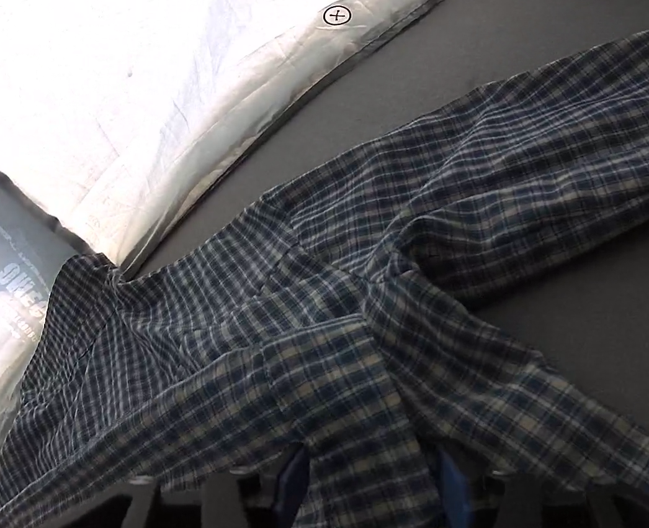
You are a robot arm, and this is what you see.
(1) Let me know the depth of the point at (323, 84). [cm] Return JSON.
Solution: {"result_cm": 46.5}
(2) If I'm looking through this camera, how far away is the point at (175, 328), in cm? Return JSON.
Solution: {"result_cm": 29.2}
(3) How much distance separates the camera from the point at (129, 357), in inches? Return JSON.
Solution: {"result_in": 13.3}
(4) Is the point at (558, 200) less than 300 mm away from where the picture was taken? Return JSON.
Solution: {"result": true}
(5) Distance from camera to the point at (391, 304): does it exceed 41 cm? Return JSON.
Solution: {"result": false}
